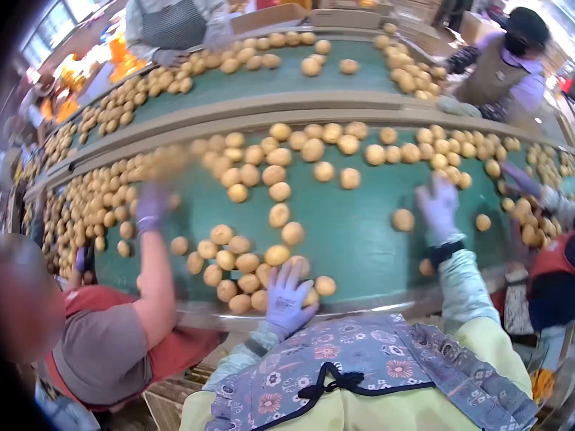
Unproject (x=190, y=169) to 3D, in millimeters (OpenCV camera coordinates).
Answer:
(-305, -141, 632)

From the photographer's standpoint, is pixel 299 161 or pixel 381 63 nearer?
pixel 299 161

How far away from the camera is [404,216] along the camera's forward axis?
501mm

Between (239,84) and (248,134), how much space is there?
10.90 inches

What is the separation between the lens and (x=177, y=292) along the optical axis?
57.4 cm

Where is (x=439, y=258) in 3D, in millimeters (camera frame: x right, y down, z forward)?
(345, 102, 413)

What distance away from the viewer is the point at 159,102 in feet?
2.514

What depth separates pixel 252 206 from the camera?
62.4 cm

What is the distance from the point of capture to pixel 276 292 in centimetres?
47.7

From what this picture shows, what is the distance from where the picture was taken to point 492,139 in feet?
1.804

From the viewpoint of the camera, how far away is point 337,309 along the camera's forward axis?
0.515 m

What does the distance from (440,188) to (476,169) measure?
313mm

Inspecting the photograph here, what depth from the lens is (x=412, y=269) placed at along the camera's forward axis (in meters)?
0.512

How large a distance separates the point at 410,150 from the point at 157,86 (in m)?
1.062

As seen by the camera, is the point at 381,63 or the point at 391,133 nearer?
the point at 391,133

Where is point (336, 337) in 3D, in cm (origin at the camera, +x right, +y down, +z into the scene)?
(6.3, 16.8, 26.4)

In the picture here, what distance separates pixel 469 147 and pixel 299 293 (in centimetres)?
72.5

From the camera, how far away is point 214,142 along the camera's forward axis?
0.632 metres

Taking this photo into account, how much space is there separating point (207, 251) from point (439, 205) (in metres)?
0.605

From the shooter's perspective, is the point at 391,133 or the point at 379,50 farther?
the point at 379,50

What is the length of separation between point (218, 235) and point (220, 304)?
0.710 ft
